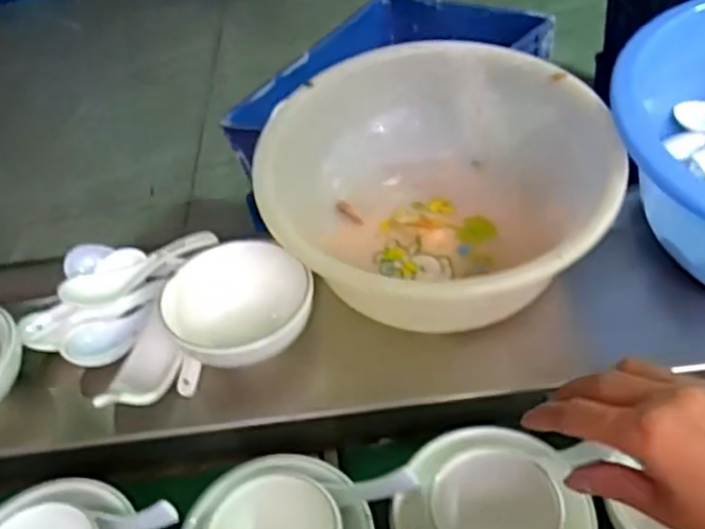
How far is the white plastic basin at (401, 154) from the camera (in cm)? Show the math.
Opposite edges: (251, 185), (627, 187)
Actual size ≈ 29.8 cm
Apparent size = sqrt((627 - 251)^2 + (187 - 185)^2) = 376 px
Focal length ≈ 720 px
Distance = focal length * actual size / apparent size = 720 * 29.8 / 376 = 57.1 cm
